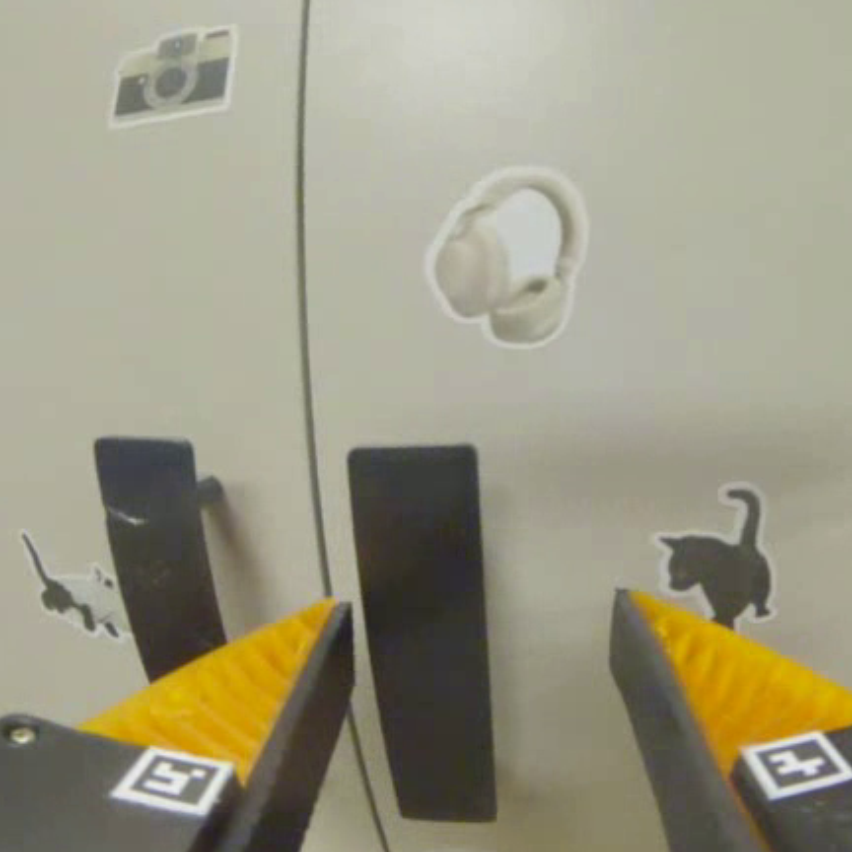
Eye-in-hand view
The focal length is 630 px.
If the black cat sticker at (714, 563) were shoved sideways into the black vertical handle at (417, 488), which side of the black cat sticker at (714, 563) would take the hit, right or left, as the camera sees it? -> Left.
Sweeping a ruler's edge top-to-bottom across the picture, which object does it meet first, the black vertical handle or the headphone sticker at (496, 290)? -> The headphone sticker.
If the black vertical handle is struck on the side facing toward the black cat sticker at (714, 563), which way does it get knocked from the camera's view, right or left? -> Left.
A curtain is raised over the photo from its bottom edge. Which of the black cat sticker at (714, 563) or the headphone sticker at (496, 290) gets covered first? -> The black cat sticker.
